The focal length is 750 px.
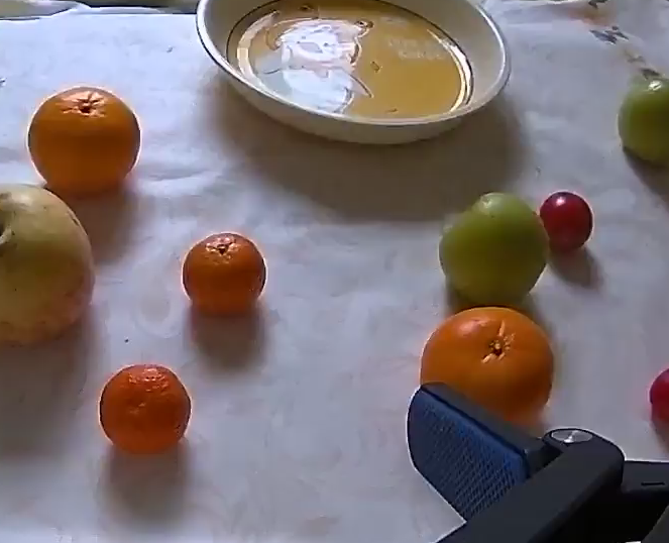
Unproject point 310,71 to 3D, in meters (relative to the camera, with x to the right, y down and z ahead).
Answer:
(-0.013, -0.124, 0.461)

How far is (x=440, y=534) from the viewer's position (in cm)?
28.9

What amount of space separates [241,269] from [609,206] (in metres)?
0.233

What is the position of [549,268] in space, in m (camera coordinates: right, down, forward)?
(0.115, 0.000, 0.390)

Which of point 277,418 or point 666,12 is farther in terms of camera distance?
point 666,12

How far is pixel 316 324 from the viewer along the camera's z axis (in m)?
0.347

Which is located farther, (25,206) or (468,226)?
(468,226)

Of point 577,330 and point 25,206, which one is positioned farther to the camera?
point 577,330

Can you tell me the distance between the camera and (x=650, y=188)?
447mm

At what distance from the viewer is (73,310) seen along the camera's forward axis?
0.304 m

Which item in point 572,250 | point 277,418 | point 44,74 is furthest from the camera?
point 44,74

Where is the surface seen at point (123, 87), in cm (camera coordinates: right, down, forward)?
(-12.7, -11.2, 43.6)

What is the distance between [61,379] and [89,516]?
0.065m

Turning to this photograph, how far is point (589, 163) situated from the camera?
0.452 metres

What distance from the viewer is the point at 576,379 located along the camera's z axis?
348 millimetres

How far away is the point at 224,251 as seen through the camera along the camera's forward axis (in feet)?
1.074

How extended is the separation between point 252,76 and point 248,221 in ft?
0.378

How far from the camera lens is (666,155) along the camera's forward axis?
44.8 centimetres

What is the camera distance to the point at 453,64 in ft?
1.594

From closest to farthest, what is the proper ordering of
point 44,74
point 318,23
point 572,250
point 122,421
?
point 122,421 < point 572,250 < point 44,74 < point 318,23

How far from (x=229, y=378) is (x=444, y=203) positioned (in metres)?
0.161

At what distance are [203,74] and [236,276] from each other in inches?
7.17

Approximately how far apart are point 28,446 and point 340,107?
0.862 ft
